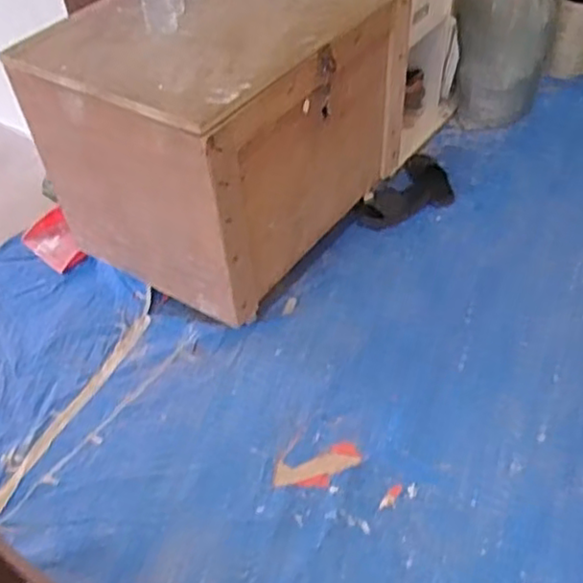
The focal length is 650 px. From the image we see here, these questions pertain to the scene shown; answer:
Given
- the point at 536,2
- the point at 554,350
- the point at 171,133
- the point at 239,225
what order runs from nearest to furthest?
the point at 171,133, the point at 239,225, the point at 554,350, the point at 536,2

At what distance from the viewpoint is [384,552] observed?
1.459 metres

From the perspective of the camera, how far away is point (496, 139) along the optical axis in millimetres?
2452

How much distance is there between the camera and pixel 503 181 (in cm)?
230.4

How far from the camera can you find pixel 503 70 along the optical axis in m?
2.334

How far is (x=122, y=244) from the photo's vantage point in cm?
190.2

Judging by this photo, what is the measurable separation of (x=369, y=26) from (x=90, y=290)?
1.094 metres

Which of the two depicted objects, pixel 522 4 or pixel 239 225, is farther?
pixel 522 4

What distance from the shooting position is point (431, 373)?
5.921ft

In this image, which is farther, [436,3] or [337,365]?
[436,3]

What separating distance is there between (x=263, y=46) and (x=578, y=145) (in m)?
1.364

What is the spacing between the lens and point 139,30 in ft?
5.343

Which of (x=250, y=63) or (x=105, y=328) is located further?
(x=105, y=328)

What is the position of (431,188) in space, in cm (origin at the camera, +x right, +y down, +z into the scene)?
(48.0, -34.9, 228.9)

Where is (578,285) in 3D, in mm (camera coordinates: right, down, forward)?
(872, -16, 1983)

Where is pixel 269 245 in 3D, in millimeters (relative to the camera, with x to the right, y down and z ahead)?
(-58, -118, 1769)

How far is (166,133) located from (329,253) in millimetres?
846

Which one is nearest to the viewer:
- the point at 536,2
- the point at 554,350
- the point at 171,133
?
the point at 171,133

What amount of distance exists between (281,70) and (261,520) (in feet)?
3.424

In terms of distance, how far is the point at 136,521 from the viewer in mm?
1540

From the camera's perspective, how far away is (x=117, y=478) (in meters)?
1.622

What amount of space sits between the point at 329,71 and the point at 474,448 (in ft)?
3.294

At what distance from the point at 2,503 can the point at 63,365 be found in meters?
0.417
